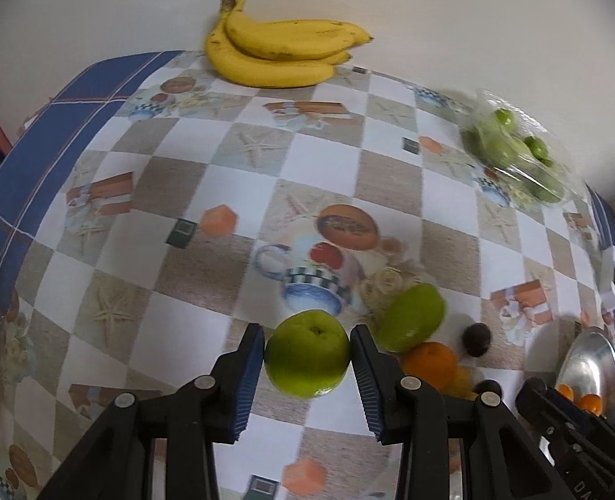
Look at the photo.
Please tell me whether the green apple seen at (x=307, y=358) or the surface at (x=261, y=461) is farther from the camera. the surface at (x=261, y=461)
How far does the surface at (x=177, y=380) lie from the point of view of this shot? approx. 15.8 cm
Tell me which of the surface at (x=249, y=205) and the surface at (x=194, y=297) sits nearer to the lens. the surface at (x=194, y=297)
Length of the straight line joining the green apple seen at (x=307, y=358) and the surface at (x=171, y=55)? approx. 49.5 cm
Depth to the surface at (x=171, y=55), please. approx. 33.4 cm
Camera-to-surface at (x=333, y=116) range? approx. 27.7 cm
